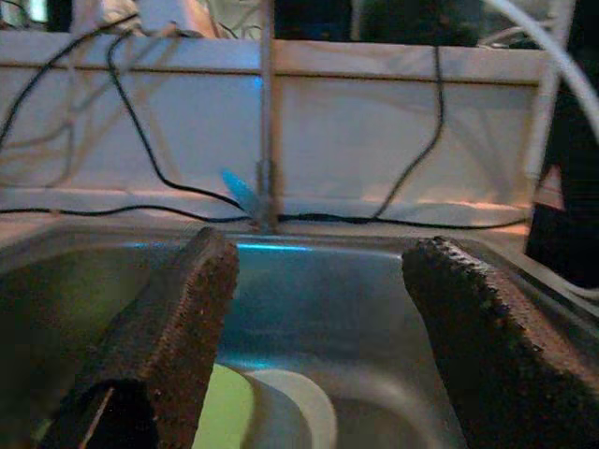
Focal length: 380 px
Question: Tell me the distance between the camera and the spot at 422,277.
Answer: It's 9.7 cm away.

Question: Depth-wise, the spot at 560,138 or the spot at 142,64: which comes first?
Answer: That would be the spot at 560,138.

Question: Work out how far the spot at 80,176 is from the camera's viewpoint.
Answer: About 52.0 cm.

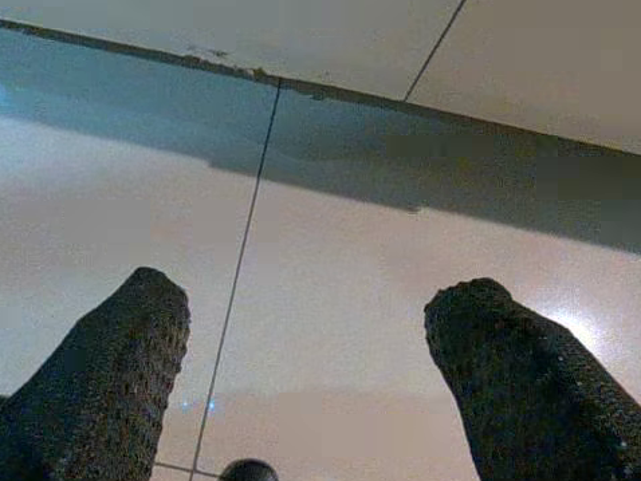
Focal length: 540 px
Question: Tell me the distance between the camera and the spot at 484,292.
Answer: It's 9.5 cm away.

Question: Depth-wise, the spot at 278,83 or the spot at 453,38: which comes first?
Answer: That would be the spot at 453,38.

Question: Work out how far the spot at 193,166 is from the camera's viewpoint.
Answer: About 69.4 cm.

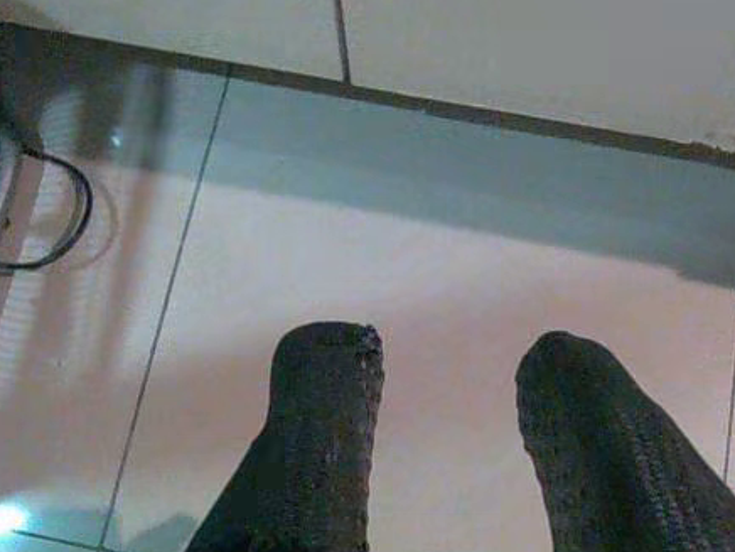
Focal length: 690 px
Question: Tell me the distance between the camera and the spot at 400,171.
Answer: It's 72.7 cm away.

Question: Work out how far the spot at 98,483 is from the camera's viewpoint.
Answer: About 65.7 cm.

